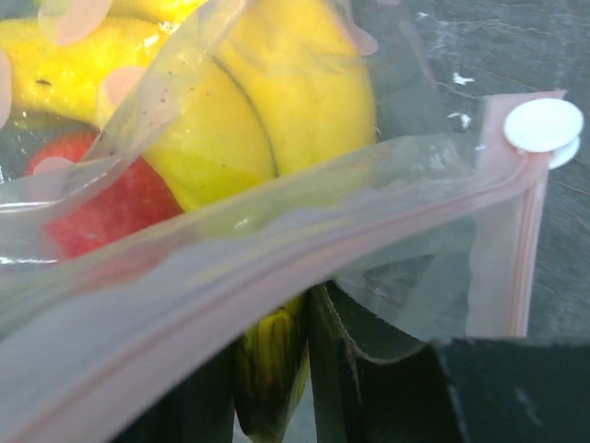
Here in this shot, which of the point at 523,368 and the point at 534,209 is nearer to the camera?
the point at 523,368

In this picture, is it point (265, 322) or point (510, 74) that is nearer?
point (265, 322)

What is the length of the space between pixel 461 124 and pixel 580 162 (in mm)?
64

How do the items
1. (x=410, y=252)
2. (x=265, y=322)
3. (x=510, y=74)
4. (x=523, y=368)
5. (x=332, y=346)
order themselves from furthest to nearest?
(x=510, y=74)
(x=410, y=252)
(x=265, y=322)
(x=332, y=346)
(x=523, y=368)

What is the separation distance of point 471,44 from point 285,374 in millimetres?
215

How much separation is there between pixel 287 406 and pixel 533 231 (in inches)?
6.51

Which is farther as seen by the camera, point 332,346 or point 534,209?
point 534,209

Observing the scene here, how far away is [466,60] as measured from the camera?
0.751ft

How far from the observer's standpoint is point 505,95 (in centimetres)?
22.3

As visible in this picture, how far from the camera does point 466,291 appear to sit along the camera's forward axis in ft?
0.67

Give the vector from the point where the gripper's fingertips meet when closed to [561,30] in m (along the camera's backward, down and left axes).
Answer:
(-0.084, -0.126, -0.160)

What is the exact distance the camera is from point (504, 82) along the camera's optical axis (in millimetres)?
226

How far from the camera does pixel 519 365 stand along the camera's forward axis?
0.111ft

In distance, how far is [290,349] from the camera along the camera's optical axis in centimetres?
10.9

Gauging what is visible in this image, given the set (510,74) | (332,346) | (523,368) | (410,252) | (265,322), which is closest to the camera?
(523,368)

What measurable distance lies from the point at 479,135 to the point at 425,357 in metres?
0.21

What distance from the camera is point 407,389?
3.2 cm

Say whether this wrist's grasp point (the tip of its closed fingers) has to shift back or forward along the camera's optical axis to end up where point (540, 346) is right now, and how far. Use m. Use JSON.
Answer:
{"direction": "back", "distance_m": 0.114}

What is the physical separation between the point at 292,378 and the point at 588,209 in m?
0.19

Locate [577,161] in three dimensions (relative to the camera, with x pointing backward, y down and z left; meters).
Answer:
(-0.215, -0.032, -0.149)

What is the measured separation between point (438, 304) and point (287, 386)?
0.388 ft

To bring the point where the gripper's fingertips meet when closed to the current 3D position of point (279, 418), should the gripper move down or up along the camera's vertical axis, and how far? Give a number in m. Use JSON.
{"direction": "down", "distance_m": 0.036}

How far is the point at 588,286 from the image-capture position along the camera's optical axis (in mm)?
201

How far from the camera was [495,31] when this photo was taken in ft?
0.76

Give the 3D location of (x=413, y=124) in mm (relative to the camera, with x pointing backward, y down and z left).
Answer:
(-223, -54, -65)

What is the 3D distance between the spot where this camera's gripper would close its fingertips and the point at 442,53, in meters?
0.17

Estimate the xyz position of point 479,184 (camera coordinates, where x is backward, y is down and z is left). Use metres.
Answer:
(-0.212, -0.019, -0.096)
